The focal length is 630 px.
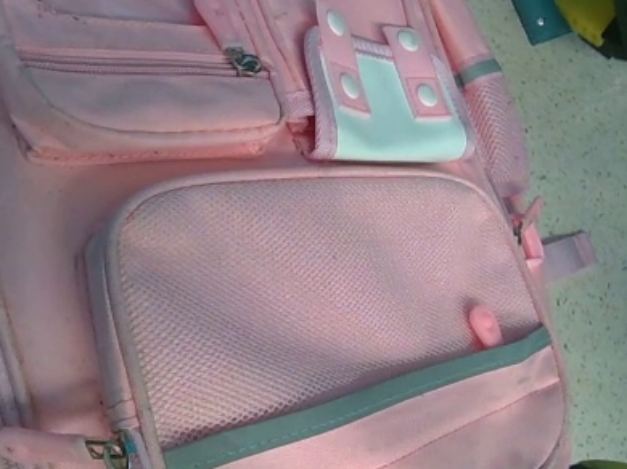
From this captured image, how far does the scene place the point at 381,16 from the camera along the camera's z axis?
34.5 centimetres

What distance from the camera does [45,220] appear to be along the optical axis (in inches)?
7.81

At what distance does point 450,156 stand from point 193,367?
197 millimetres

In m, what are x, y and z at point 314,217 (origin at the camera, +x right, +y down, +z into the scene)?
(0.000, -0.007, 0.251)

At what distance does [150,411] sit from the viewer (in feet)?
0.586

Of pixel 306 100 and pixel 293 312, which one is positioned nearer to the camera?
pixel 293 312

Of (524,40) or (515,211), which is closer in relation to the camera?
(515,211)

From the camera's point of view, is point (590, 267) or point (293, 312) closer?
point (293, 312)

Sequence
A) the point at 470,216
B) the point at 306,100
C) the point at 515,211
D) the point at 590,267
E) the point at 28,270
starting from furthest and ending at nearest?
the point at 590,267, the point at 515,211, the point at 470,216, the point at 306,100, the point at 28,270

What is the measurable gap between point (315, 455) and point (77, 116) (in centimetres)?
13.6

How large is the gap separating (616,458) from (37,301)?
0.429 meters

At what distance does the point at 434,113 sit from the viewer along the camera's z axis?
0.334 metres

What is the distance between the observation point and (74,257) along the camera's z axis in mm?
198

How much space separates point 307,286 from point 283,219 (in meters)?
0.027

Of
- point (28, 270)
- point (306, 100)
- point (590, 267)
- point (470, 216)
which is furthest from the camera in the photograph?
point (590, 267)

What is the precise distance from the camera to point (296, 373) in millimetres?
218

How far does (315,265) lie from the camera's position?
24.4cm

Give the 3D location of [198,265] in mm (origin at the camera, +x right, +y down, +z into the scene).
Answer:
(-39, 11, 209)

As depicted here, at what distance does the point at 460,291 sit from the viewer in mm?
297

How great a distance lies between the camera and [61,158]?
20.3 centimetres

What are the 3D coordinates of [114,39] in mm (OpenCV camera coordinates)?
(-72, -71, 224)

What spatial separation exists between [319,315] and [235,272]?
0.039m

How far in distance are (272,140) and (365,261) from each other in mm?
64
